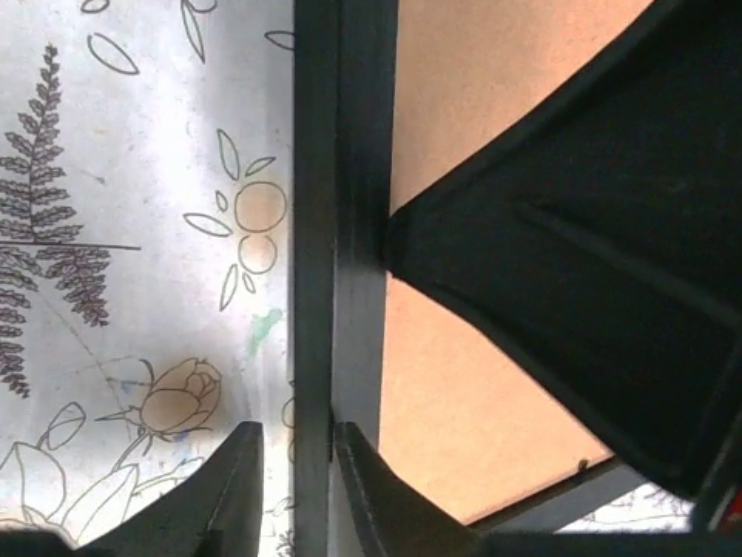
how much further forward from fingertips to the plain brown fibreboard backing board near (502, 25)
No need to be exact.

76 mm

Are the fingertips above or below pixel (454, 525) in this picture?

above

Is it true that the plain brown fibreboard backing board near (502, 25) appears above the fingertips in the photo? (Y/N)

Y

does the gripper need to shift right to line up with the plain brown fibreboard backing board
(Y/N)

Y

